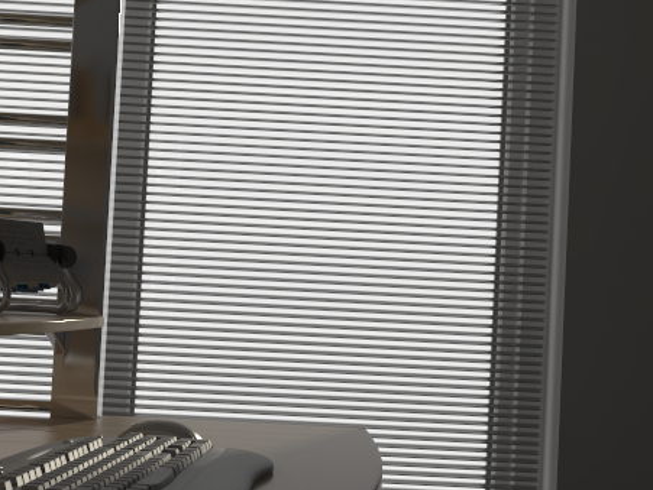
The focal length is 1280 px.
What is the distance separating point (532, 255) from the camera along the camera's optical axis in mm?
3013

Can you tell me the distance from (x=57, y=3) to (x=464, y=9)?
36.4 inches

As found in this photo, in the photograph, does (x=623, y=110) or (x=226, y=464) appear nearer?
(x=226, y=464)

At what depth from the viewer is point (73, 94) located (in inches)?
77.2

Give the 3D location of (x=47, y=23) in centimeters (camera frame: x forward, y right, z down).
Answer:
(199, -44, -35)

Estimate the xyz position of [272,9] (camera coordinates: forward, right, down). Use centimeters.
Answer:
(294, -12, -54)

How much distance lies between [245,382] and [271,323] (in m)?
0.15

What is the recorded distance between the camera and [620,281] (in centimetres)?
288

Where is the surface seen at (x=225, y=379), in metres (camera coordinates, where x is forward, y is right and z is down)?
(3.00, -0.24, 0.31)

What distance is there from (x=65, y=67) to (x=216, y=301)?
0.63 m

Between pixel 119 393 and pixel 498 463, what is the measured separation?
893 millimetres

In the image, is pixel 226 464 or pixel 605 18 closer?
pixel 226 464

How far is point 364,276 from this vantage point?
2.90m

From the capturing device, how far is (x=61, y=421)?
6.22 ft

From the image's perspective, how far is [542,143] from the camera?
2.94m

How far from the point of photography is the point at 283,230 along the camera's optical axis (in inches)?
119

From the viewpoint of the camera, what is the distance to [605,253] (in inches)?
113

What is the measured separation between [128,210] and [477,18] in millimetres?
907

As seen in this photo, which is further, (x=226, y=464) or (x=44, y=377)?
(x=44, y=377)

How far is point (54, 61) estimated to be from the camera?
3.00 metres

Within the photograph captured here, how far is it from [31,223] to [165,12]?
3.80 feet
